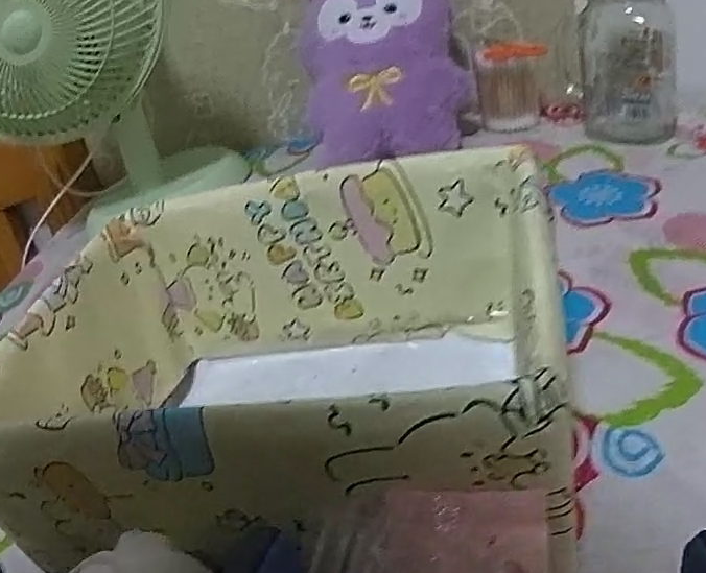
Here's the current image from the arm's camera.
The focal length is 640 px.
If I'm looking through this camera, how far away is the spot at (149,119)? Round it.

28 inches

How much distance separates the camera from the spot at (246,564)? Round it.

4 inches

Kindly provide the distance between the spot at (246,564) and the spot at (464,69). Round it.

20 inches

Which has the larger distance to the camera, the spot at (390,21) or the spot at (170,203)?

the spot at (390,21)

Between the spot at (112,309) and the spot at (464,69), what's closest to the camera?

the spot at (112,309)

